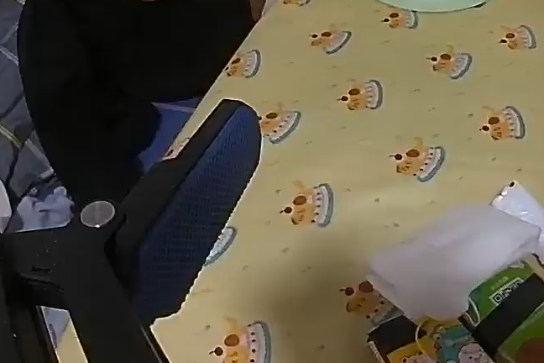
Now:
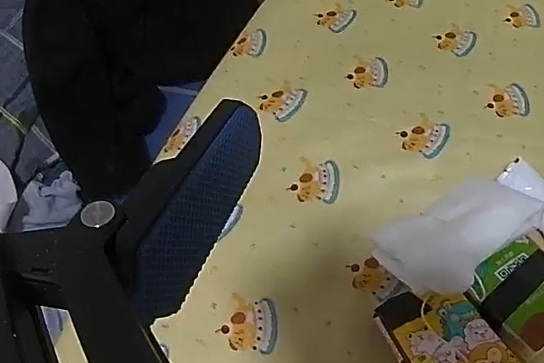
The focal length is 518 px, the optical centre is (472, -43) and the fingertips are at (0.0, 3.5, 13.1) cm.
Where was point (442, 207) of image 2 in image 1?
[437, 232]
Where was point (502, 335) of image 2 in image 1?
[497, 360]
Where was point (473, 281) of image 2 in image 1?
[467, 306]
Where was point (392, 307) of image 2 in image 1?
[386, 332]
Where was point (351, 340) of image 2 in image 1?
out of view
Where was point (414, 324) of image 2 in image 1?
[408, 348]
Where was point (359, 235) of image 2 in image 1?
[353, 259]
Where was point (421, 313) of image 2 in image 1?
[415, 337]
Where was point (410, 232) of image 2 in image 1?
[404, 256]
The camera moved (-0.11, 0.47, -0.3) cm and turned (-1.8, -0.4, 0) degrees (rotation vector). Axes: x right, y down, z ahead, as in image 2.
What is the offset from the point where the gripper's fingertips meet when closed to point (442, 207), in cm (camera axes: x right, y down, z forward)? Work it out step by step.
Same point in image 1: (437, 232)
Lens distortion: too large to triangulate
Depth by eye ≈ 28.5 cm
Right of the camera ≈ -1.8 cm
Down from the camera ≈ 15.1 cm
Offset = (right, down, depth) − fingertips = (-1.8, 15.1, 28.5) − (0.0, 3.5, 13.1) = (-1.8, 11.6, 15.4) cm
Between the fingers? no
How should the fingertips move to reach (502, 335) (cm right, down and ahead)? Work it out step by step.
Same point in image 1: (497, 360)
Lens distortion: too large to triangulate
Depth by eye ≈ 22.6 cm
Right of the camera ≈ 1.6 cm
Down from the camera ≈ 20.6 cm
Offset = (right, down, depth) − fingertips = (1.6, 20.6, 22.6) − (0.0, 3.5, 13.1) = (1.6, 17.1, 9.5) cm
Between the fingers? no
